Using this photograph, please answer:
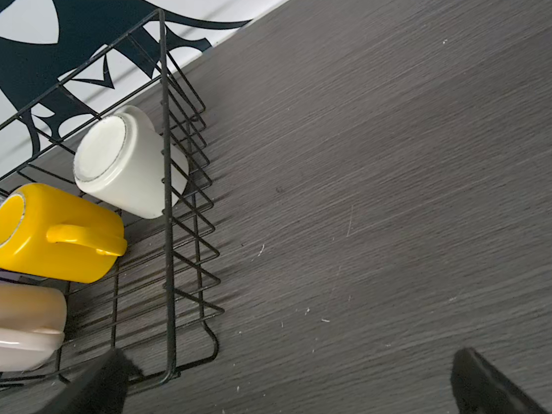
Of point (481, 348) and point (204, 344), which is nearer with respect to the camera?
point (481, 348)

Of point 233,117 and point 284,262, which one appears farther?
point 233,117

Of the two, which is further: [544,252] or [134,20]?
[134,20]

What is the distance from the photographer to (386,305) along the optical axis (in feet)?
0.870

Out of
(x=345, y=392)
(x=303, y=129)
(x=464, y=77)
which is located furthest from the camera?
(x=303, y=129)

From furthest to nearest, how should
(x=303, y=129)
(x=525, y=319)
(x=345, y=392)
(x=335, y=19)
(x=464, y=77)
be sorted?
1. (x=335, y=19)
2. (x=303, y=129)
3. (x=464, y=77)
4. (x=345, y=392)
5. (x=525, y=319)

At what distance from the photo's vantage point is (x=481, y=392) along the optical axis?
0.086 m

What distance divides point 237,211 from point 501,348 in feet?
0.826

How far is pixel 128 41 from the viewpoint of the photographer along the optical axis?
19.65 inches

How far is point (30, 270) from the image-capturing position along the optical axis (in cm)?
33.5

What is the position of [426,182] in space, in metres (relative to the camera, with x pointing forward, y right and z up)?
(0.278, 0.129, 0.020)

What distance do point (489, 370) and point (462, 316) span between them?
17.5 cm

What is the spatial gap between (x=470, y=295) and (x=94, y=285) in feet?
1.338

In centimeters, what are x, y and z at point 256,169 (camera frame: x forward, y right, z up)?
(37.0, -2.2, 4.1)

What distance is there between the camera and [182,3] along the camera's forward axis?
1.514ft

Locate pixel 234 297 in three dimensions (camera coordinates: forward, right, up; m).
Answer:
(0.332, -0.040, -0.080)

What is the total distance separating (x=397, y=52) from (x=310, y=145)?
0.130 meters

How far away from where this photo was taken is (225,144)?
1.331 feet

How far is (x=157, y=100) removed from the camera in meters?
0.502

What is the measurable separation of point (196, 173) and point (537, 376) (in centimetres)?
35.9

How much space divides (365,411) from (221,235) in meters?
0.200

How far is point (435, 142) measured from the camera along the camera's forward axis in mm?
285

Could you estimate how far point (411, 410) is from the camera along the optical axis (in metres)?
0.238
